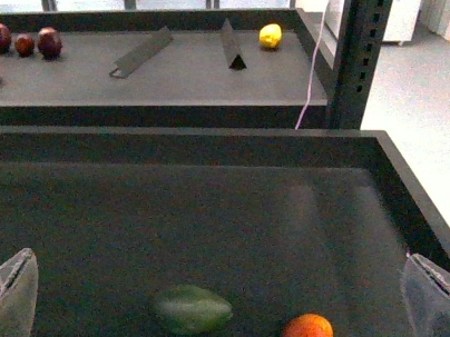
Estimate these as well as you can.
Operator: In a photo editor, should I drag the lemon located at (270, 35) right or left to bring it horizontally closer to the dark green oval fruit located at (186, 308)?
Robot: Left
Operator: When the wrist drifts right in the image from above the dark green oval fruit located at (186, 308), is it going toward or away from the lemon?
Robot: Toward
